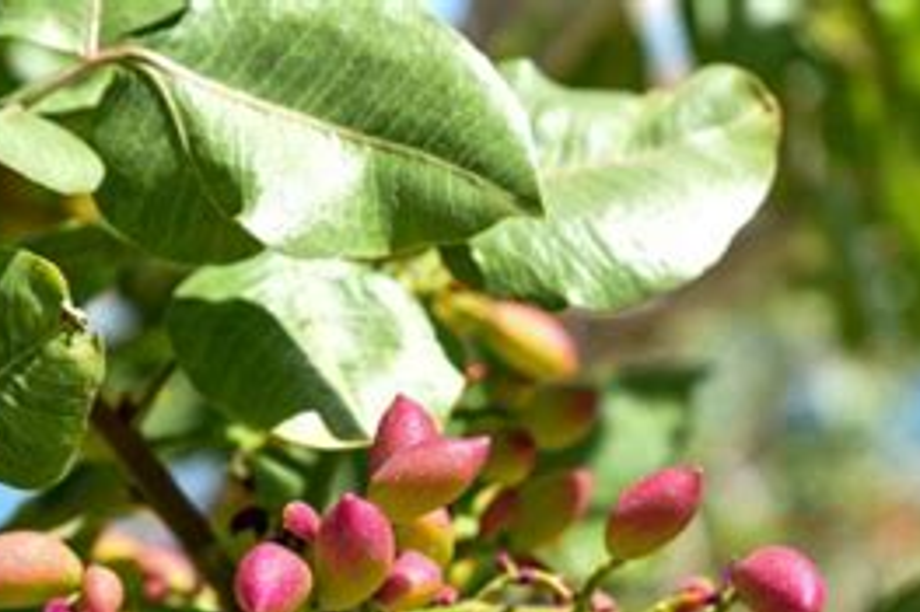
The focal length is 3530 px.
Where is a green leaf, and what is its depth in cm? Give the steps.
Position in the image: (631, 190)
Edge pixels: (473, 278), (774, 103)
Span in pixels = sqrt((774 - 473)**2 + (278 - 103)**2) = 348 px
Real span ~ 5.5 cm
Distance from the camera = focal length * real span / span in pixels = 3530 * 5.5 / 348 = 55.8 cm
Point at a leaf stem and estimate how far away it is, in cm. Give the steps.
Position in the image: (159, 491)
Edge pixels: (96, 403), (225, 582)
Span in pixels = sqrt((225 - 96)**2 + (582 - 403)**2) = 221 px
Real span ~ 3.5 cm
Distance from the camera = focal length * real span / span in pixels = 3530 * 3.5 / 221 = 55.9 cm
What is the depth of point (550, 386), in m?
0.606
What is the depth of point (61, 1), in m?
0.531
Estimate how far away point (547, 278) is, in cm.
54.7
